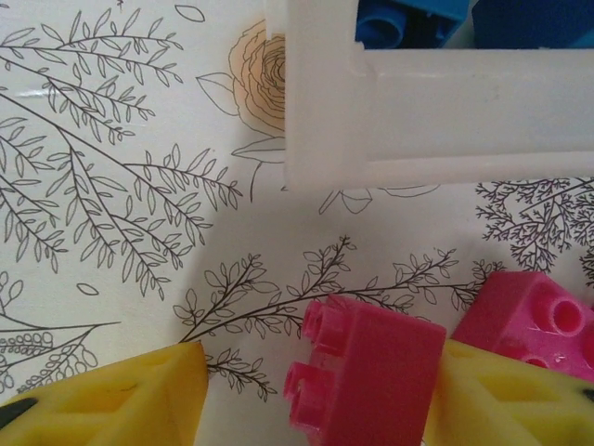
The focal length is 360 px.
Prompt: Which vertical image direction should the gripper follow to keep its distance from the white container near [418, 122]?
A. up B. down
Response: B

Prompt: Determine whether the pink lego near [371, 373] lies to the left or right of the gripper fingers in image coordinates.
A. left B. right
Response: B

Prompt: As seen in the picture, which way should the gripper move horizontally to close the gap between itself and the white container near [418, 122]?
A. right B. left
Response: A

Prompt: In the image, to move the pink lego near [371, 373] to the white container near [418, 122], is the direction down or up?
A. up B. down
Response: A

